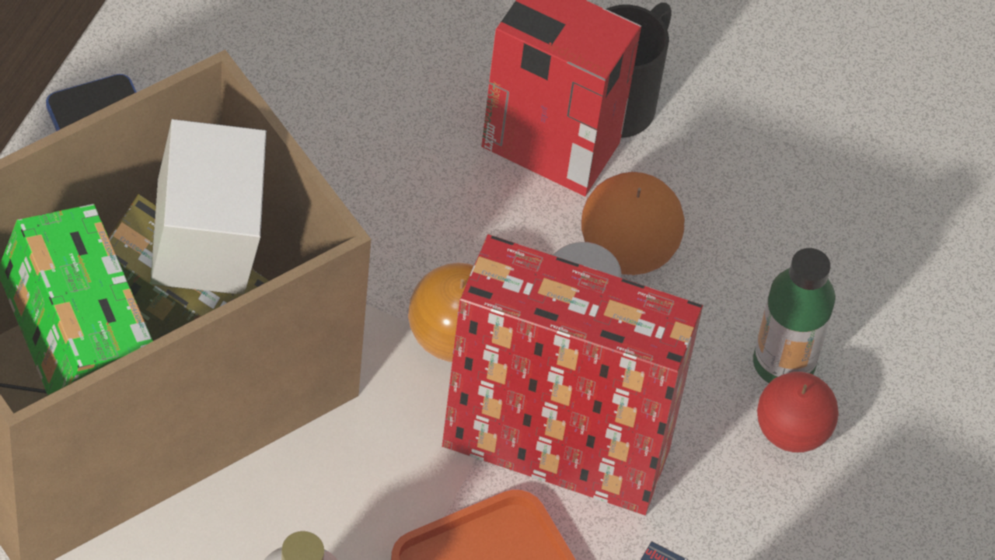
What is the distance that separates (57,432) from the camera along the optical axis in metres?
2.46

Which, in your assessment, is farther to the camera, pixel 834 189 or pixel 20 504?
pixel 834 189

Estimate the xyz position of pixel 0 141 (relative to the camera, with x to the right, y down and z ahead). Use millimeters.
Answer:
(-479, -134, 3355)

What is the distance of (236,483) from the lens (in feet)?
8.71

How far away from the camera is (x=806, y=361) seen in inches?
106.68

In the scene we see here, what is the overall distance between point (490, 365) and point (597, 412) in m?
0.09

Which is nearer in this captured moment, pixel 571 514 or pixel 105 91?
pixel 571 514

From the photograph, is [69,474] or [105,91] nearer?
[69,474]

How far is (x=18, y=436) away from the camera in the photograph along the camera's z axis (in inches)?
95.73

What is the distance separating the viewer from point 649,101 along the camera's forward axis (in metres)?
2.83

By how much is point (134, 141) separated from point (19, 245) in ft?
0.46

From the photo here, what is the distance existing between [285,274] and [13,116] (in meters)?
0.93

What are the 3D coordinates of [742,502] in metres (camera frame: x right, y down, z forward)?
(0.189, 0.171, 2.680)

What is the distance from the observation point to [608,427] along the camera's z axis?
2.58 meters

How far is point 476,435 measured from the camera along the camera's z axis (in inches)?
104.51

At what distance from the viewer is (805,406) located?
266.5 centimetres

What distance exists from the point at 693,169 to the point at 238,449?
0.46m
